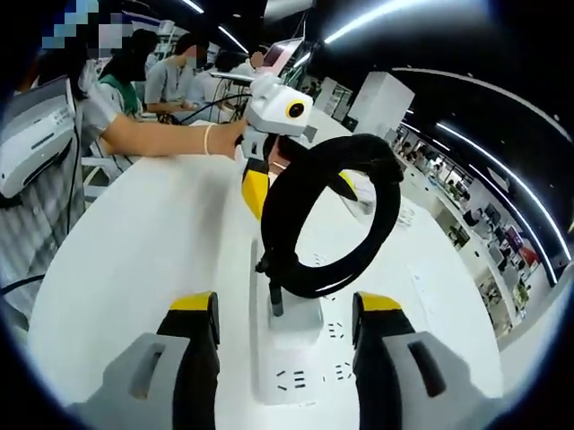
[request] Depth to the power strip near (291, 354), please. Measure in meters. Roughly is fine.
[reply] Approximately 0.15 meters.
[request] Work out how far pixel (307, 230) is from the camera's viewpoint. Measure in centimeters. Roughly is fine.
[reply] Approximately 31 centimeters.
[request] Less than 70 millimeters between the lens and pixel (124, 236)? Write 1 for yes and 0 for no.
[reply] 0
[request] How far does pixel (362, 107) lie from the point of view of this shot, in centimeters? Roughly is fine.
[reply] Approximately 393 centimeters.
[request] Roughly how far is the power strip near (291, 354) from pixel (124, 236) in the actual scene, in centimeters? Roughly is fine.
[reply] Approximately 23 centimeters.
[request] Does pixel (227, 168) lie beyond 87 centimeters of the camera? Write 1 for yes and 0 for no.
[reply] 0
